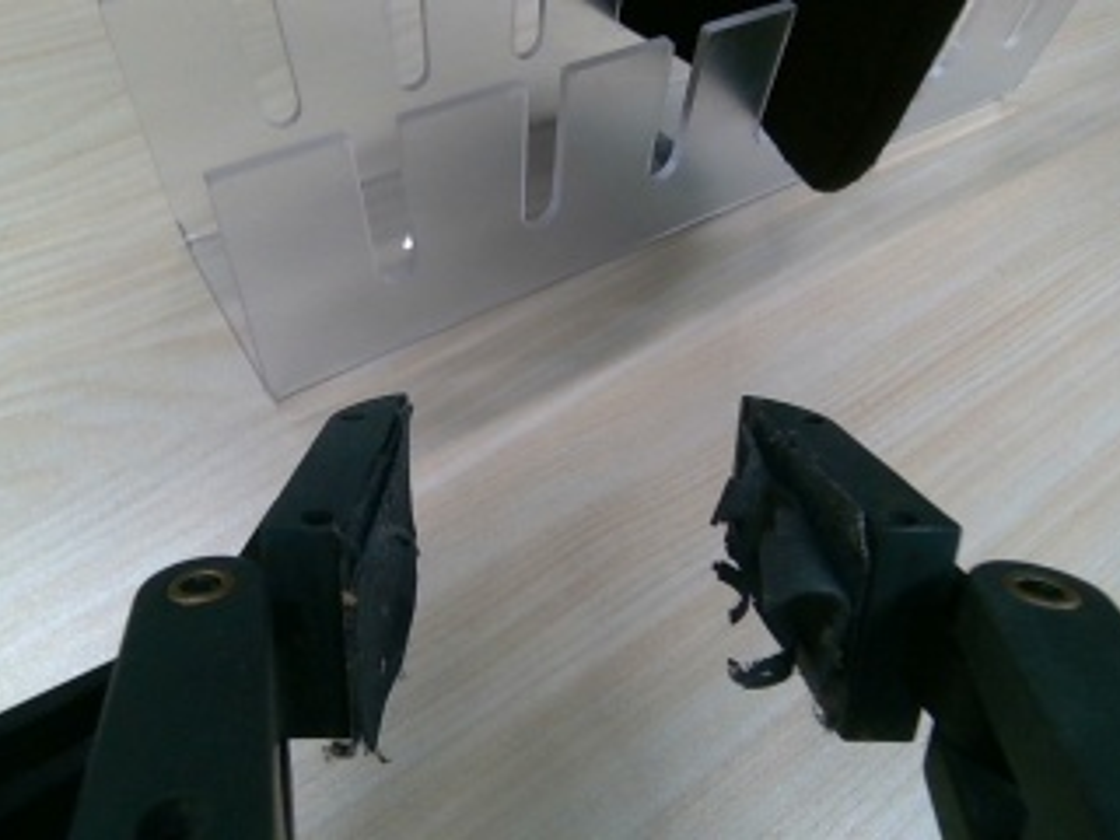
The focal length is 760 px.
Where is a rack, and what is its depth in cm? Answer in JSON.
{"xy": [470, 211], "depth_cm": 16.8}
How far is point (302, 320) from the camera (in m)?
0.16
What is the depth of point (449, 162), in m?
0.15
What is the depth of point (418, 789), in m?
0.14
